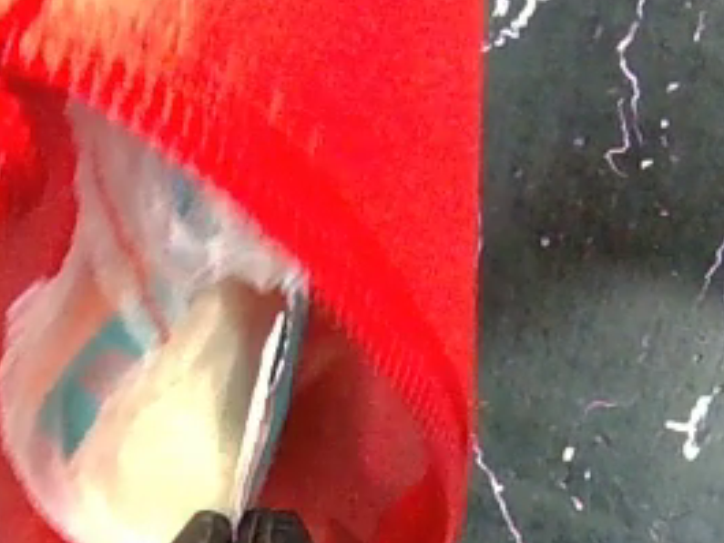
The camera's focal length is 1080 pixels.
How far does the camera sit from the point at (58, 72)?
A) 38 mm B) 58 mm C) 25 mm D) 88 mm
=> D)
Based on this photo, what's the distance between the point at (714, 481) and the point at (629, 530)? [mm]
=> 25 mm
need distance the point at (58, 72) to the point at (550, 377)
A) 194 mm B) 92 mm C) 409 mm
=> A)
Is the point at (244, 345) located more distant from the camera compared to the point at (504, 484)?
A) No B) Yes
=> A)
